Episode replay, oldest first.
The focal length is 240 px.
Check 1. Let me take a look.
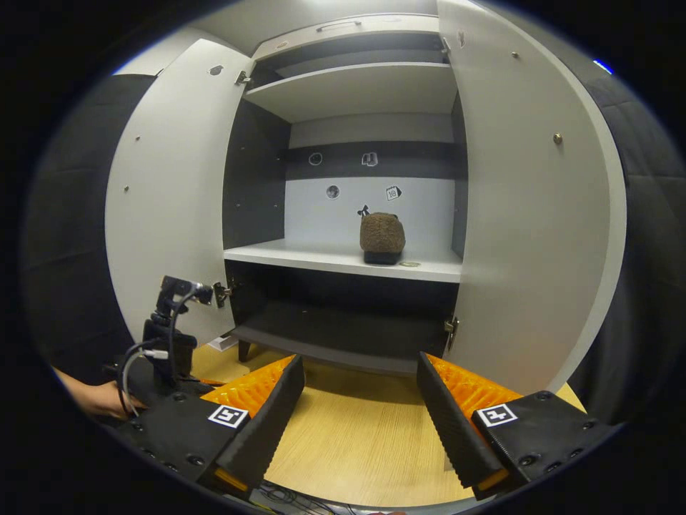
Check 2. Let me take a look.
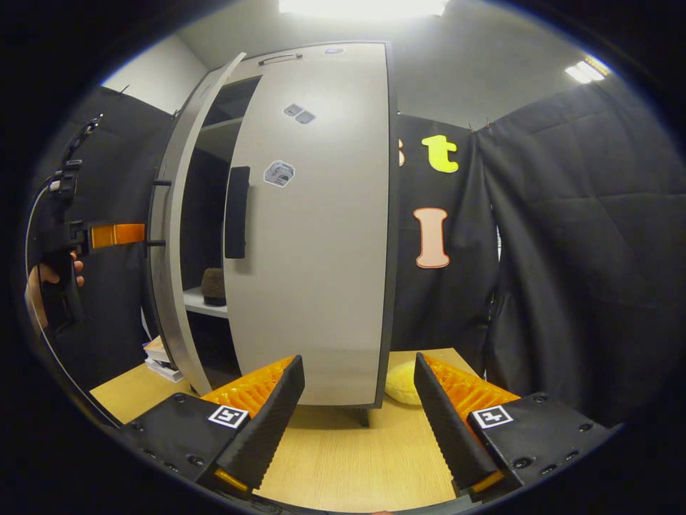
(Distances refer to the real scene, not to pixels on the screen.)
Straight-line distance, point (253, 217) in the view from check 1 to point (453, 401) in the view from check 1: 56.6 centimetres.
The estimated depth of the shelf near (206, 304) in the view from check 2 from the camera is 42.0 centimetres.
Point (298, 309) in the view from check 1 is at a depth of 57.8 centimetres.
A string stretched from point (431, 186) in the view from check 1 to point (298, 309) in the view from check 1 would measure 49.7 centimetres.
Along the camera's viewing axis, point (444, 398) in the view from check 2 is 8.0 centimetres out.
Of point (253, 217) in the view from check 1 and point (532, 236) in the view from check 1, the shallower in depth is point (532, 236) in the view from check 1.
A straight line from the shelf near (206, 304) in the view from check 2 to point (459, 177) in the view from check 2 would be 116.9 centimetres long.
